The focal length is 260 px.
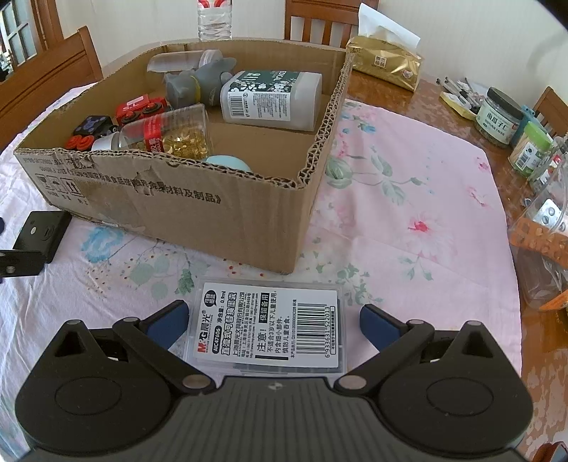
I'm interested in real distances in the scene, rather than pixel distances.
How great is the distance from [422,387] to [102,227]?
0.739 feet

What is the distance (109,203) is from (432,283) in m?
0.228

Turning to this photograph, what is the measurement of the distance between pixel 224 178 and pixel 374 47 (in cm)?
41.9

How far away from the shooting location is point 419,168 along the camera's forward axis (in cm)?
22.9

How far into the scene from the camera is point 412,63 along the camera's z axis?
30.7cm

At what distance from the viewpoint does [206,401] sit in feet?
0.160

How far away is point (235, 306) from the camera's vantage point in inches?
5.89

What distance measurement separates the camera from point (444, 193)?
0.697 feet

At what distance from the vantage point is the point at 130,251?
0.555 ft

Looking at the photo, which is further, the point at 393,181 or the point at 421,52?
the point at 421,52

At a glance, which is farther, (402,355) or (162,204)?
(162,204)

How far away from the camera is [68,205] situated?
173 mm

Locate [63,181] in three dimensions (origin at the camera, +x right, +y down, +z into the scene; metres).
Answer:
(-0.155, -0.046, 0.142)

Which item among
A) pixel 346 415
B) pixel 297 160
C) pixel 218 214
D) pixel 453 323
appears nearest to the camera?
pixel 346 415

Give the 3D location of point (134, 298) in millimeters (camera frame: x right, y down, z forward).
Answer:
(-93, 36, 152)

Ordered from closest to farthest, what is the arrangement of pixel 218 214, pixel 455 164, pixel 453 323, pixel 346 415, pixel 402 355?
pixel 346 415, pixel 402 355, pixel 218 214, pixel 453 323, pixel 455 164

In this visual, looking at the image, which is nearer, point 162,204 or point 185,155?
point 162,204

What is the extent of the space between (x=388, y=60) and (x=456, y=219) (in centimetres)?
30.6

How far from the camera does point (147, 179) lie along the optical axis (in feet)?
0.382

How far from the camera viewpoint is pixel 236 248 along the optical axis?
0.146 meters

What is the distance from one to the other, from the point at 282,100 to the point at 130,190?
138mm

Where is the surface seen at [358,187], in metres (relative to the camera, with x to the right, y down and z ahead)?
(0.068, -0.047, 0.208)
